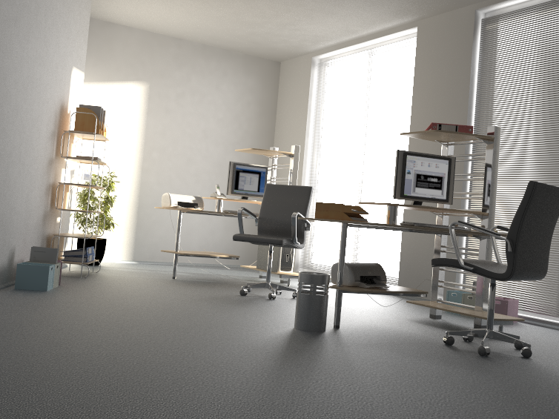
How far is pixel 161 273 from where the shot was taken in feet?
24.1

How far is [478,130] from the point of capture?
6384mm

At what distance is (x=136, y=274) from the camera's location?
703cm

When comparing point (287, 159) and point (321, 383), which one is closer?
point (321, 383)

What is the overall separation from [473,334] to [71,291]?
3023 mm

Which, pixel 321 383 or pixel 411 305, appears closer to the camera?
pixel 321 383

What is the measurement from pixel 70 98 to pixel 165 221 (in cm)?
244

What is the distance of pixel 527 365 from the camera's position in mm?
3747

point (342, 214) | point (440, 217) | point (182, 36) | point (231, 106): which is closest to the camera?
point (342, 214)

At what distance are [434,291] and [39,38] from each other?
3889 mm

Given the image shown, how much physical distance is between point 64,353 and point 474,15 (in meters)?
5.17

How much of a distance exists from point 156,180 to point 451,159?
4.49 meters

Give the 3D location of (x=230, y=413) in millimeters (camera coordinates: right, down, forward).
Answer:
(-174, 718, 2339)

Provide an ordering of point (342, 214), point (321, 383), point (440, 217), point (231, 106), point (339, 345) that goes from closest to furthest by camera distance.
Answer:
point (321, 383) < point (339, 345) < point (342, 214) < point (440, 217) < point (231, 106)

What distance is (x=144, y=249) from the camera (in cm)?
848

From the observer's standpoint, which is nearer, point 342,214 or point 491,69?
point 342,214

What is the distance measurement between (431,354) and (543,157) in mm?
2734

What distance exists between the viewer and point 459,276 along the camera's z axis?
6424 millimetres

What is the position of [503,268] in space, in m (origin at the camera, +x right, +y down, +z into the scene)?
(1.41, 0.37, 4.16)

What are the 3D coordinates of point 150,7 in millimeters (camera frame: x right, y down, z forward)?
(-1472, -2302, 7403)

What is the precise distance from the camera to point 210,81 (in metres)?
8.91

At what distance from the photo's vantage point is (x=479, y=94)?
253 inches

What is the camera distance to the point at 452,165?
203 inches
